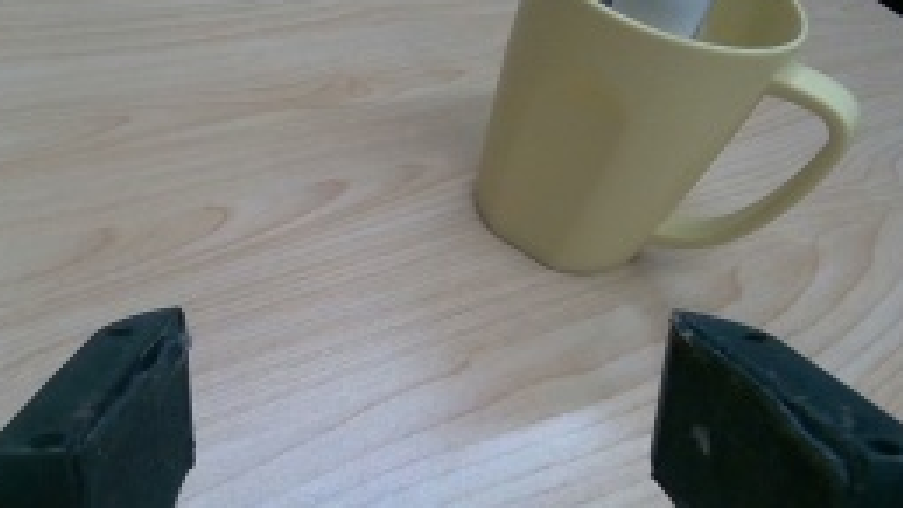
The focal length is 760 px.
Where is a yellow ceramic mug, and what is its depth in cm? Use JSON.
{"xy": [624, 103], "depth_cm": 22.8}
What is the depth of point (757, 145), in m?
0.38
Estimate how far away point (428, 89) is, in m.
0.36
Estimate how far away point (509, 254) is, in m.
0.29
